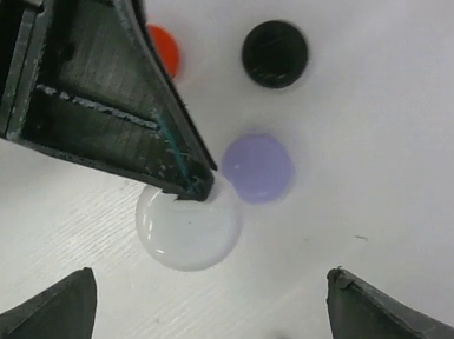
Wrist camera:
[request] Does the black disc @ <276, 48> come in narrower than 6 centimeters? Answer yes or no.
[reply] yes
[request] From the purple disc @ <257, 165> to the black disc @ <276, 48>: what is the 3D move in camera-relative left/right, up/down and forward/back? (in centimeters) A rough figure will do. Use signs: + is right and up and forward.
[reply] 1, 8, 1
